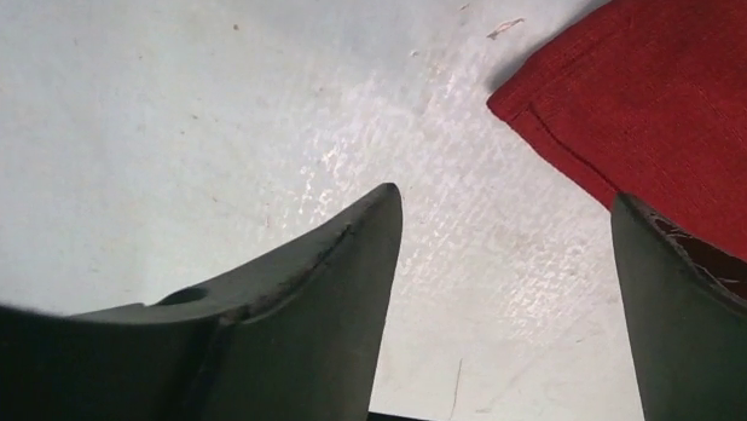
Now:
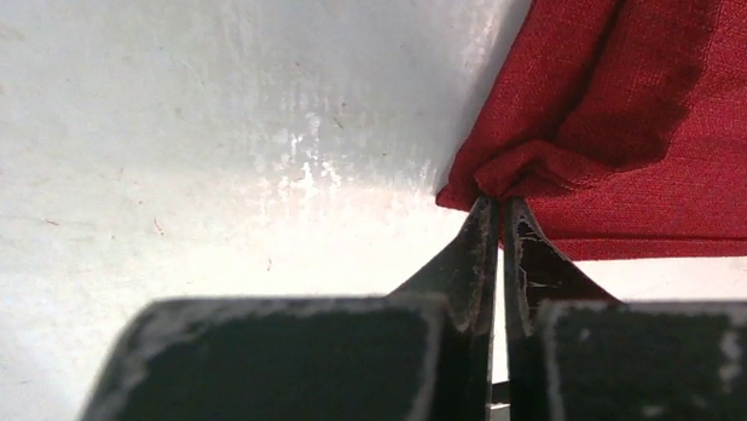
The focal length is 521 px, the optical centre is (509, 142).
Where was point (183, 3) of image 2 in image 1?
[352, 113]
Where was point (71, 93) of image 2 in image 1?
[270, 137]
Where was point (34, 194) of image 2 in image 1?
[217, 180]
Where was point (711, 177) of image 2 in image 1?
hidden
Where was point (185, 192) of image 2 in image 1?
[295, 206]
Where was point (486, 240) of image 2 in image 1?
on the gripper
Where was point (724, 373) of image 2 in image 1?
on the gripper
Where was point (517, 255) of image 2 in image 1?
on the gripper
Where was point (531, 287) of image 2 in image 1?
on the gripper
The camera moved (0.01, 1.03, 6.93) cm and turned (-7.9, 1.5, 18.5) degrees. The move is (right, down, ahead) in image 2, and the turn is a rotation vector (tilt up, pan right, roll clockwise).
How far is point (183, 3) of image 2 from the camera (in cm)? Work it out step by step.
In image 1: (352, 113)
Lens distortion: small
Without the rotation = (352, 113) rotated by (7.9, -1.5, -18.5) degrees = (323, 96)
Disparity in x = 323 - 183 = 140 px
Pixels from centre = 323 - 509 = -186 px
Depth = (focal length * move right - pixels from centre * move ahead) / disparity = (521 * 0.01 - (-186) * 6.93) / 140 = (5.21 - (-1288.98)) / 140 = 1294.19 / 140 = 9.2 cm
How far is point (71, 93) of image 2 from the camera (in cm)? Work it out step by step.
In image 1: (270, 137)
Lens distortion: small
Without the rotation = (270, 137) rotated by (7.9, -1.5, -18.5) degrees = (253, 145)
Disparity in x = 253 - 71 = 182 px
Pixels from centre = 253 - 509 = -256 px
Depth = (focal length * move right - pixels from centre * move ahead) / disparity = (521 * 0.01 - (-256) * 6.93) / 182 = (5.21 - (-1774.08)) / 182 = 1779.29 / 182 = 9.8 cm
